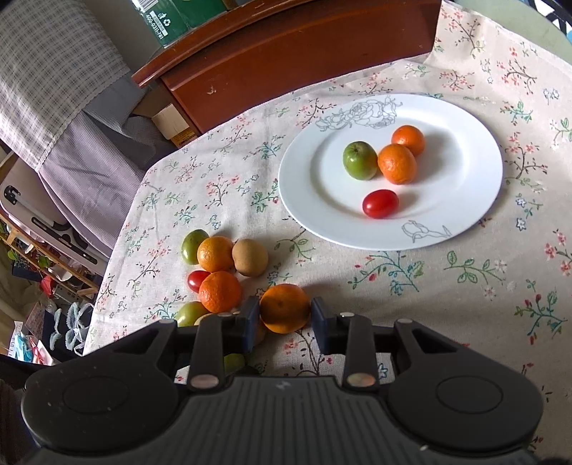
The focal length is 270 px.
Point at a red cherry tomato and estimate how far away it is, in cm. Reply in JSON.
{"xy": [380, 204], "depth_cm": 17.6}
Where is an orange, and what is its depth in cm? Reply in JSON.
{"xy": [285, 306], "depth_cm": 13.8}
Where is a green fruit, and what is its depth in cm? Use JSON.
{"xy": [360, 157], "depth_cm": 19.2}
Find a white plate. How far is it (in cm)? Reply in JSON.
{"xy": [455, 186], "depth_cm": 16.9}
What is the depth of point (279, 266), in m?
0.207
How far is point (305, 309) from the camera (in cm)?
14.1
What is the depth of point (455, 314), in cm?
12.9
